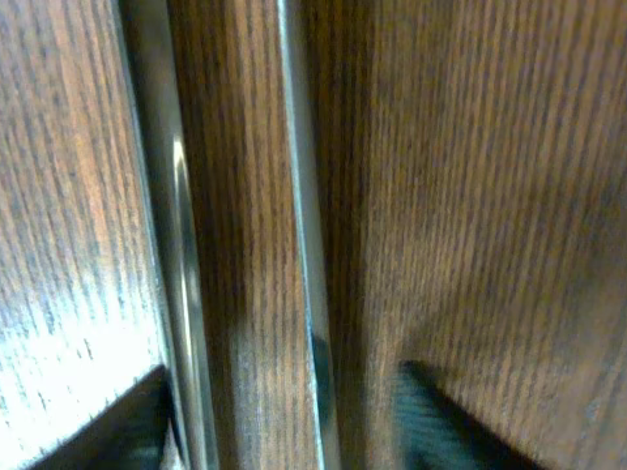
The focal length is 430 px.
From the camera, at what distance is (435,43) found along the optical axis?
0.237 ft

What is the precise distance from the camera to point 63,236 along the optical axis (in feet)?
0.265

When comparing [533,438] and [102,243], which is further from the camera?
[533,438]

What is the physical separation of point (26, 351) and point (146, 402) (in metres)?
0.035

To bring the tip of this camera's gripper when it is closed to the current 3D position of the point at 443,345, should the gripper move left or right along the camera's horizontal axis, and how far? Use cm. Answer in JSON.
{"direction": "right", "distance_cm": 3.5}

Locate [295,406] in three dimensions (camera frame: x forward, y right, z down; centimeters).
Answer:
(9.8, -0.4, 4.0)

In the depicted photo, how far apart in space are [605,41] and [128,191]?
88 mm

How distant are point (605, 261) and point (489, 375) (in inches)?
1.34

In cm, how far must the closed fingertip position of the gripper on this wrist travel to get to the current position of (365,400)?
1.9

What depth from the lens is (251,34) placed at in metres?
0.070

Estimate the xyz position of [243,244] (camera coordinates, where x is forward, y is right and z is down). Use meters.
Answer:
(0.084, -0.014, 0.002)

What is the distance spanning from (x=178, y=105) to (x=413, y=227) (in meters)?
0.049

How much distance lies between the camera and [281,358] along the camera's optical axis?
93 millimetres

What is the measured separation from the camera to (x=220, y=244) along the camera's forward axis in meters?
0.083

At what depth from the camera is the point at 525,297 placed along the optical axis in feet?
0.298

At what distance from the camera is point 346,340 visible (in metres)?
0.092

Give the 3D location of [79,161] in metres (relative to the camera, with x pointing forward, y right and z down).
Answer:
(0.076, -0.044, -0.014)

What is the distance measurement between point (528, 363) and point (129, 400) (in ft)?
0.276

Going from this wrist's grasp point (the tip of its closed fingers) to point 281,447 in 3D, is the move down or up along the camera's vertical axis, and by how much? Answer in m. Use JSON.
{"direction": "down", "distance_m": 0.018}

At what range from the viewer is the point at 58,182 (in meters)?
0.077

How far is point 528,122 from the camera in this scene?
7.8cm

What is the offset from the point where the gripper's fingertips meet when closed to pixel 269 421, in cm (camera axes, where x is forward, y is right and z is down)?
(0.5, -0.4, 1.0)

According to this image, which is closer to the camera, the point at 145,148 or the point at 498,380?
the point at 145,148

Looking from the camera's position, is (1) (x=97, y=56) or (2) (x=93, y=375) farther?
(2) (x=93, y=375)

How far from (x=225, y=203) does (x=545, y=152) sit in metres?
0.060
